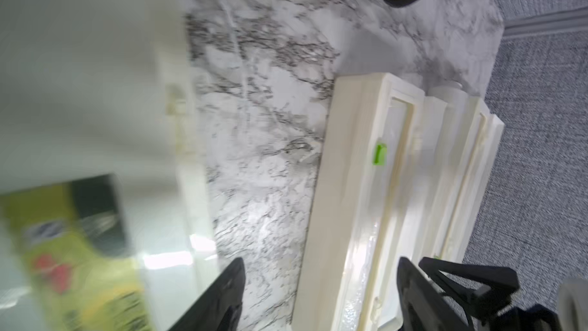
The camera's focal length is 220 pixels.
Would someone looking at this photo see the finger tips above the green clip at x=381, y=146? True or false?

False.

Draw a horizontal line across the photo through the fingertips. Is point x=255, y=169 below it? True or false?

False.

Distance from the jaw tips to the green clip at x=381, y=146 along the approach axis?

13.1cm.

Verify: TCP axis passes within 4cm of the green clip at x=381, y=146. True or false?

False.

